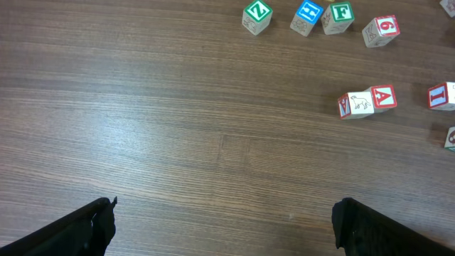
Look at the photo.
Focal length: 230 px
- In the direction the gripper is pointing, how far off is the pale wooden cube seen at [356, 107]? Tell me briefly.
- About 20.1 cm along the axis.
- With 42 cm more along my pointing direction, would I still be short of the red-faced cube seen at [441, 92]? (Y/N)
- N
- Left or right of the claw is the pale wooden cube seen at [356, 107]? Answer in a sentence.
- For the pale wooden cube seen at [356, 107], it's right.
- how far is the red-faced cube seen at [441, 92] off the gripper centerline, left or right? Tell me briefly.
- About 28.0 cm right.
